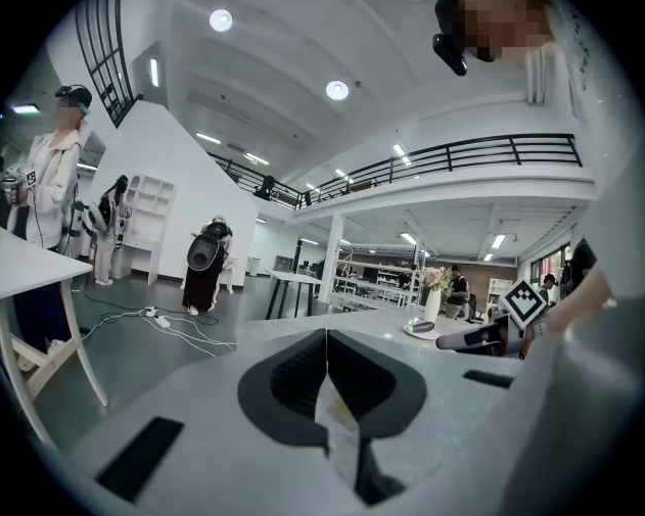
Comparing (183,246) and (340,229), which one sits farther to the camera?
(340,229)

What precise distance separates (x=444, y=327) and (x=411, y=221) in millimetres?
3509

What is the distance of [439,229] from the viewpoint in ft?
12.226

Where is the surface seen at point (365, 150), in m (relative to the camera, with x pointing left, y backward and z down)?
(-1.609, -4.967, -4.032)

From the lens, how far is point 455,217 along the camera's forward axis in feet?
9.399

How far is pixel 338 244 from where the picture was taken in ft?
12.498

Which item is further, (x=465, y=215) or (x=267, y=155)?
(x=267, y=155)

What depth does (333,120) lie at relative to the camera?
4.215 m

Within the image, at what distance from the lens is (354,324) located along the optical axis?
1.960 ft

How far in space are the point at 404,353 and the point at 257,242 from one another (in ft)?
19.318

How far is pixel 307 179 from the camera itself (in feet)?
24.170

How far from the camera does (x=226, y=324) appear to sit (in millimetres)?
1613

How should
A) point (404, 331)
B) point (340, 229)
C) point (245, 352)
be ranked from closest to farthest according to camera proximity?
point (245, 352), point (404, 331), point (340, 229)

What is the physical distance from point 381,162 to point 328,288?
329.4 centimetres

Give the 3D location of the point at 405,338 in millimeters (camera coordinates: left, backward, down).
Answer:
(-303, -492, 299)

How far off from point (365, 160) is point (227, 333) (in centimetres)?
682.9

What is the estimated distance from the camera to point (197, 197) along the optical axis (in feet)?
8.185

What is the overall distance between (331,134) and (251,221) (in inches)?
170.36

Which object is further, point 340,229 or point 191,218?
point 340,229

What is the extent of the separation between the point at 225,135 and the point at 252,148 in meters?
1.383

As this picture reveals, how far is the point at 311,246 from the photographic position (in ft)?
27.506

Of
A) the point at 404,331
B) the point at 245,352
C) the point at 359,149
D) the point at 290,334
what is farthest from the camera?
the point at 359,149

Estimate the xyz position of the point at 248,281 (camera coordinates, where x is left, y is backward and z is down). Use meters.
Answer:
(2.256, -4.456, 0.729)
